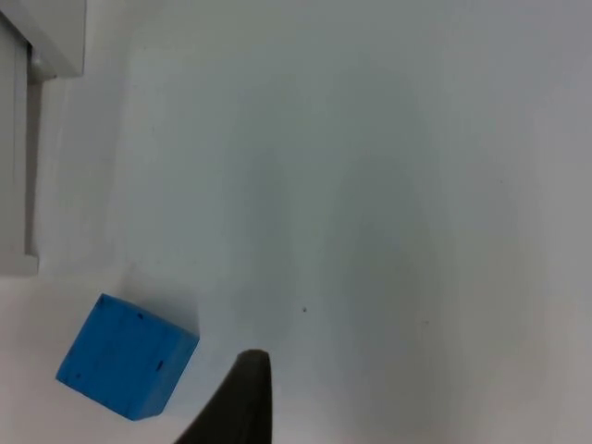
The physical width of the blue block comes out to 6 cm.
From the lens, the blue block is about 30 cm away.
